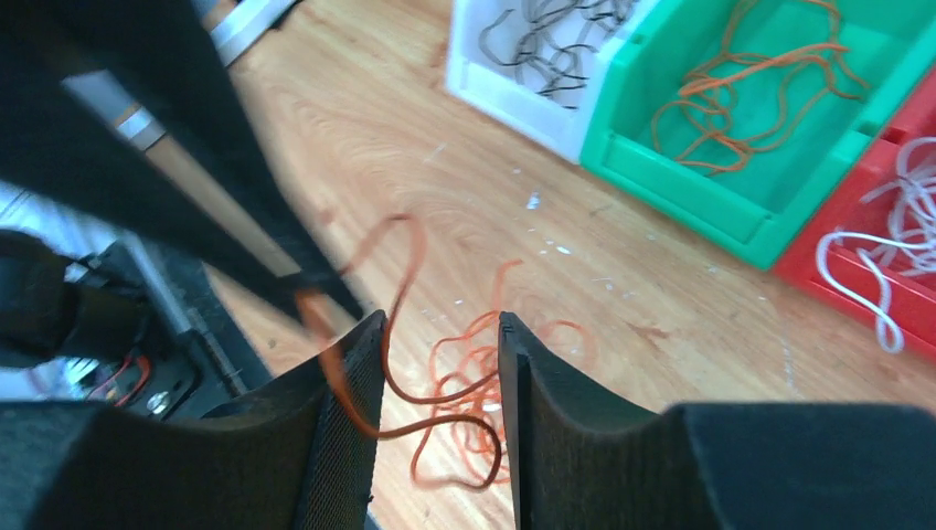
[request] Which vertical edge of the picture, left or right, is nearest to the green rectangular bin seen at (x=748, y=207)?
[reply] Right
[request] Sharing only one half of the picture, right or left, which half would mostly leave out the red rectangular bin seen at (x=843, y=214)?
[reply] Left
